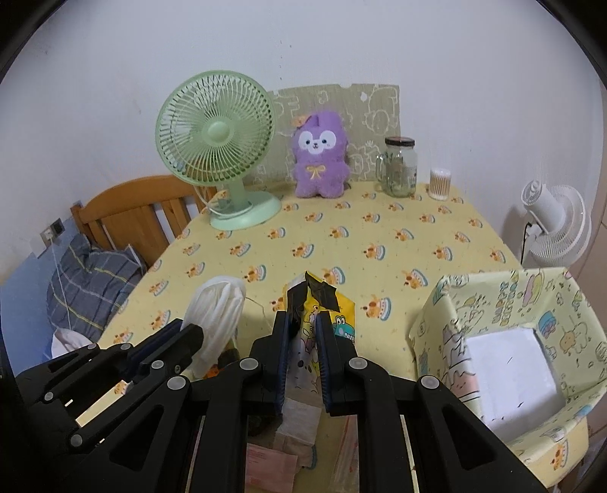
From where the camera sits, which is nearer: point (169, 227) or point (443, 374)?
point (443, 374)

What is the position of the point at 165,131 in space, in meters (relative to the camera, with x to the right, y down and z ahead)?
(-0.227, -0.215, 0.296)

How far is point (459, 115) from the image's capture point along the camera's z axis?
435 millimetres

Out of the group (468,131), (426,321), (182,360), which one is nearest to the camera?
(182,360)

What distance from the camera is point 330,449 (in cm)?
15.0

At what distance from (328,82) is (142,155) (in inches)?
25.52

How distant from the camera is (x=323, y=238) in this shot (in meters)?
0.40

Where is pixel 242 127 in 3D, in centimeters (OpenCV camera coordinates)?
(-10.0, -22.3, 34.0)

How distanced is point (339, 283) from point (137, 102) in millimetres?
837

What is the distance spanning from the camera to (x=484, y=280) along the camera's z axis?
15.1 centimetres

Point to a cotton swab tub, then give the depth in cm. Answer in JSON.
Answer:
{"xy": [440, 184], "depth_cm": 46.7}

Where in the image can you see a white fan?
(558, 224)

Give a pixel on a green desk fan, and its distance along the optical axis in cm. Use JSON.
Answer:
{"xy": [216, 151], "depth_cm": 33.8}

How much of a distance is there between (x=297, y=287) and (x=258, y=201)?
1.420 feet

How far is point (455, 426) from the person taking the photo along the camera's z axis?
4.6 cm

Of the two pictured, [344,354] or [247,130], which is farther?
[247,130]

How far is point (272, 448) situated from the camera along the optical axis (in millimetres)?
145

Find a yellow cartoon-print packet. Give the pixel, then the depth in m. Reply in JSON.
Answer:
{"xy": [343, 312], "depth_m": 0.137}

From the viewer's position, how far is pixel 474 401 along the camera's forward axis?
0.272ft

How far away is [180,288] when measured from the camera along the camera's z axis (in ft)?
1.13

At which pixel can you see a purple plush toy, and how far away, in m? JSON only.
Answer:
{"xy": [321, 159], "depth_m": 0.497}

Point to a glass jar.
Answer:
(398, 167)

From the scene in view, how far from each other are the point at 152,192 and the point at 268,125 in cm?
55.9
